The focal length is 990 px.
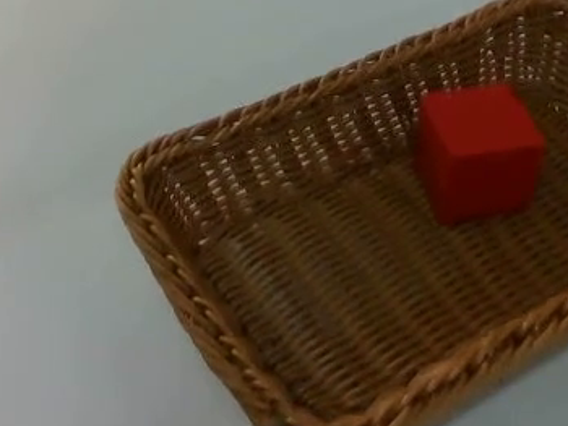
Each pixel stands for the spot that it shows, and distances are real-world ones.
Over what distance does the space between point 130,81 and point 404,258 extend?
214 mm

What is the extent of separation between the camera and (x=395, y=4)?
65.7cm

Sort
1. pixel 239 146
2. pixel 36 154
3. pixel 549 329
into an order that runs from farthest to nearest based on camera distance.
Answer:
pixel 36 154 > pixel 239 146 > pixel 549 329

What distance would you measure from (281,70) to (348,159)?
0.334 feet

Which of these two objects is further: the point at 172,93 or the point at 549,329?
the point at 172,93

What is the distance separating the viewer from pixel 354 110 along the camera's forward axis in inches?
20.78

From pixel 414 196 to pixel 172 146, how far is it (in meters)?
0.14

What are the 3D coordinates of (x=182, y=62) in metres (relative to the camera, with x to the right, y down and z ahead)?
(-0.063, -0.094, 0.619)

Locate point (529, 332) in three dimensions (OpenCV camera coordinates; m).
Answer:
(0.105, 0.052, 0.422)

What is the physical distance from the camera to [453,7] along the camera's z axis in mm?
655

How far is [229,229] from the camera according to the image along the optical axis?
515mm

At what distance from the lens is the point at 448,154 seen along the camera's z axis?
47.8 cm

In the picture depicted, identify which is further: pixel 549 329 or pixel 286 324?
pixel 286 324

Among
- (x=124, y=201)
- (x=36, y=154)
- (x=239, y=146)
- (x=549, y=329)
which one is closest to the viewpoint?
(x=549, y=329)

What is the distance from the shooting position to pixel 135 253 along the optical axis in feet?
1.72

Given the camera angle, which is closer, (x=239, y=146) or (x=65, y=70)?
(x=239, y=146)

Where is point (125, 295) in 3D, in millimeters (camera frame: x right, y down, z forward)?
(-81, 42, 506)

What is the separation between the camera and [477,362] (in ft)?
1.36

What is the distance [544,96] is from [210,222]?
0.21m

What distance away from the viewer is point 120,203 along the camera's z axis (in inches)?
18.16

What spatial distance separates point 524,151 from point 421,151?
6.0 cm

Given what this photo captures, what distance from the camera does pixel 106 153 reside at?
1.871 ft

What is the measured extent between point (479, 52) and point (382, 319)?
0.17m
